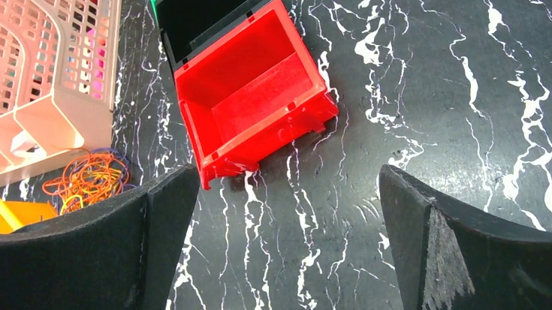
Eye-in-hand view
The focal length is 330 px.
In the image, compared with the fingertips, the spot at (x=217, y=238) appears lower.
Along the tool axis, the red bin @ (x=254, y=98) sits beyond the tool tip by 20.8 centimeters.
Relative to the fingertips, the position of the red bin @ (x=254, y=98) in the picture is higher.
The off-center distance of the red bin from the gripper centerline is 4.8 centimeters left.
